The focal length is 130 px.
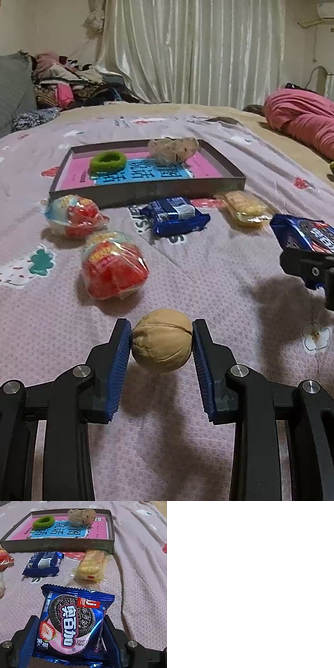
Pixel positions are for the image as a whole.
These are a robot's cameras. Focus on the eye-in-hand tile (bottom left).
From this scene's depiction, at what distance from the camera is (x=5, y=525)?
432 mm

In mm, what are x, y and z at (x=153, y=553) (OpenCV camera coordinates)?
(165, -73, 280)

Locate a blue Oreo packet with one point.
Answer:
(74,623)

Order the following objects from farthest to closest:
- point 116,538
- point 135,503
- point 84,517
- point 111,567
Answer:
point 135,503 > point 84,517 > point 116,538 > point 111,567

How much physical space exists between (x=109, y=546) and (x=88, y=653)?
241 mm

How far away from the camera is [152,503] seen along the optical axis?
57.9 cm

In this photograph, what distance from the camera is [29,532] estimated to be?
0.38 m

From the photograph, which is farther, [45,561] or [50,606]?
[45,561]

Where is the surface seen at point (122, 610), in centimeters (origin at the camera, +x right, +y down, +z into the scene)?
(5.6, 3.7, 18.3)

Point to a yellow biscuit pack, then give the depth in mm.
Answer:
(92,566), 205 mm

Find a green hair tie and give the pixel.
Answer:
(43,521)

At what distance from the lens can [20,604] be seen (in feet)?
0.62

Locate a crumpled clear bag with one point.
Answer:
(82,516)

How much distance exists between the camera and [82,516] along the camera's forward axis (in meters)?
0.36

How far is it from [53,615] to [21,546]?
269 millimetres

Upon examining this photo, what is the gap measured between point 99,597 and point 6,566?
230 mm

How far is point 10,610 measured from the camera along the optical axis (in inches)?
7.16

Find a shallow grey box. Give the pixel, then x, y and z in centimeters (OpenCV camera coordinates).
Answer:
(58,544), at (-5.6, -9.2, 29.4)

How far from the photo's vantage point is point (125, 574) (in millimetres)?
232

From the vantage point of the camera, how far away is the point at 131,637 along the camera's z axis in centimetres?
15.5

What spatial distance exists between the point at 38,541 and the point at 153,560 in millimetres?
265

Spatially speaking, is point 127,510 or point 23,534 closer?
point 23,534
